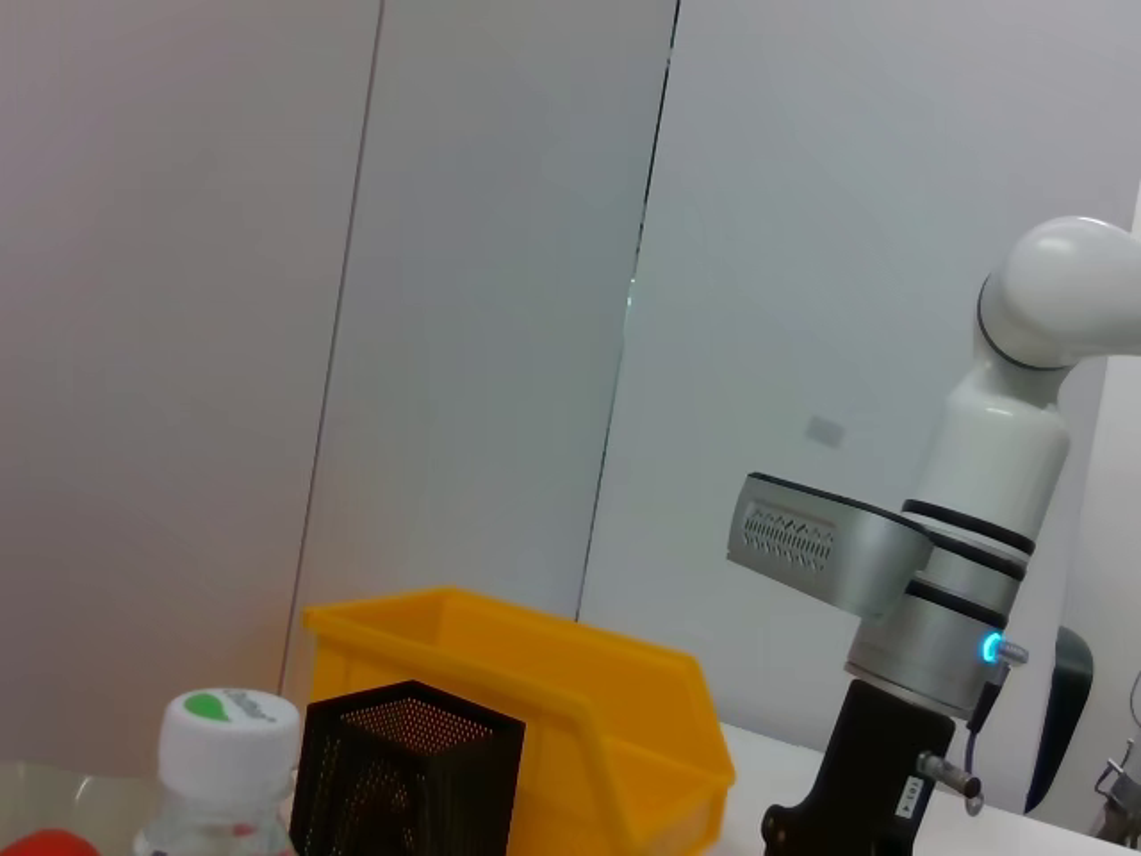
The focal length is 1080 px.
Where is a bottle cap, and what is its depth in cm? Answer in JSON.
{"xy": [227, 744], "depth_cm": 25.3}
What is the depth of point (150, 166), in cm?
50.7
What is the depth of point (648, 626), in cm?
98.3
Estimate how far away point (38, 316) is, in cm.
47.1
